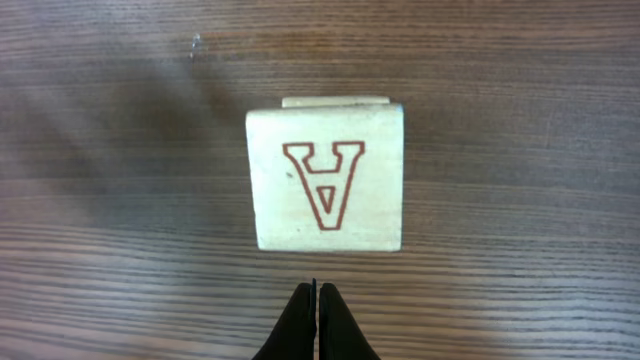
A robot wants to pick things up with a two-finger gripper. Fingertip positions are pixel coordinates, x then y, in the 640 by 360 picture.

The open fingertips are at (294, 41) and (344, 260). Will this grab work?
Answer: Yes

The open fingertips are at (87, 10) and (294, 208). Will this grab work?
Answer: No

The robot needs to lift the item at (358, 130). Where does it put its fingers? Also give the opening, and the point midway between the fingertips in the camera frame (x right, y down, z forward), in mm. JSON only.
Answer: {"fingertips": [[240, 158], [429, 156]], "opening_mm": 54, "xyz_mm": [4, -6, 93]}

